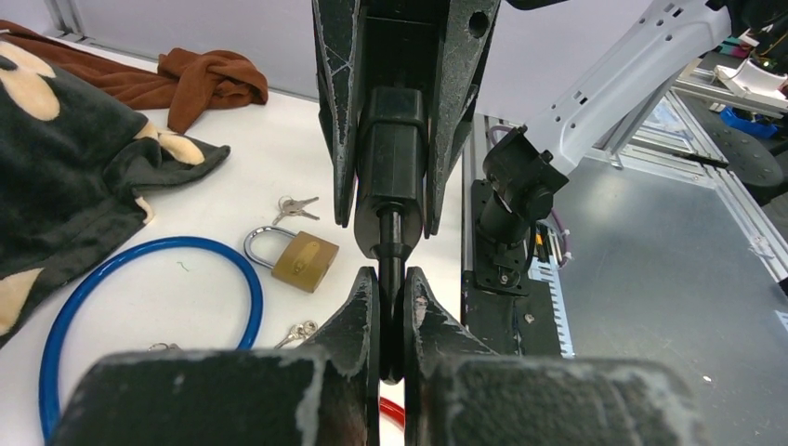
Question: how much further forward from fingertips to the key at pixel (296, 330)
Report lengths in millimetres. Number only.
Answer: 93

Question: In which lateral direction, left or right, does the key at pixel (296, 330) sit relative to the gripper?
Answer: left

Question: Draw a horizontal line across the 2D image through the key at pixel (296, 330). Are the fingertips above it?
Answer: yes

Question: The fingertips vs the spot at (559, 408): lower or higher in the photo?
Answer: higher

